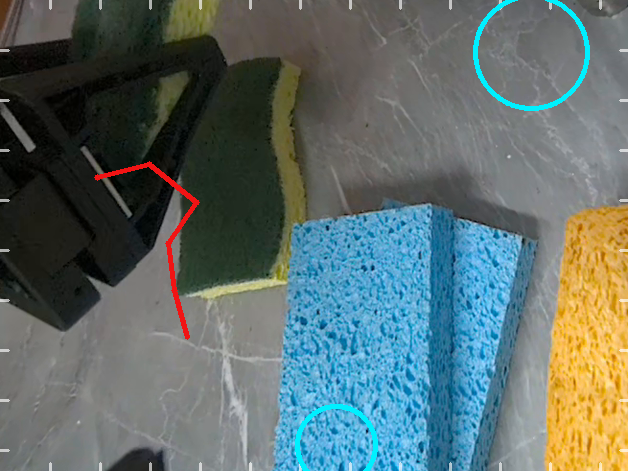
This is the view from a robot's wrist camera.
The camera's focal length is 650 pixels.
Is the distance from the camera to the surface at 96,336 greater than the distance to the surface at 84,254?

Yes.

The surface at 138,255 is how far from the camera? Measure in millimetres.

Roughly 246 mm.

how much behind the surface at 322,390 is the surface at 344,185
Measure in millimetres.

Roughly 51 mm.

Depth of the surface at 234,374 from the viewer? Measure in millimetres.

Roughly 368 mm.

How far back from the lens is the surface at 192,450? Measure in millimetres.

Roughly 380 mm.

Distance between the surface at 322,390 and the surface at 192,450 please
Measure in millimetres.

Roughly 121 mm.

